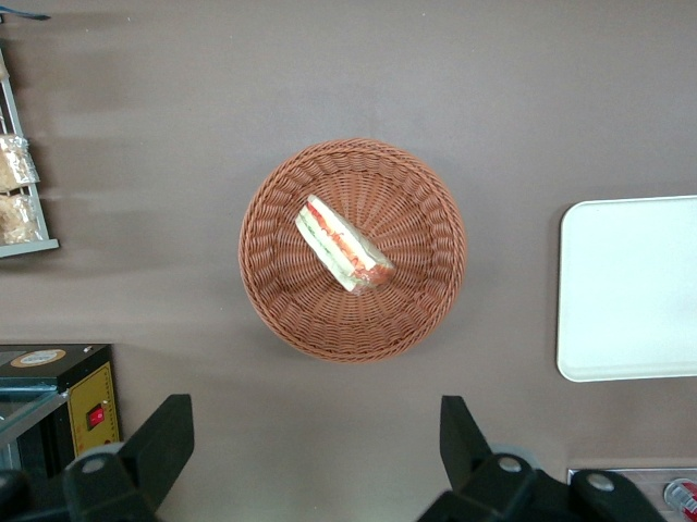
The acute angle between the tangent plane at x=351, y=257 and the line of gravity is 49°.
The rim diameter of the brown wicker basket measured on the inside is 27.4 centimetres.
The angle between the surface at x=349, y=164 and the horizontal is 61°.
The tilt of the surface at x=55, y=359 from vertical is 0°.
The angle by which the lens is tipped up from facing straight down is 9°.
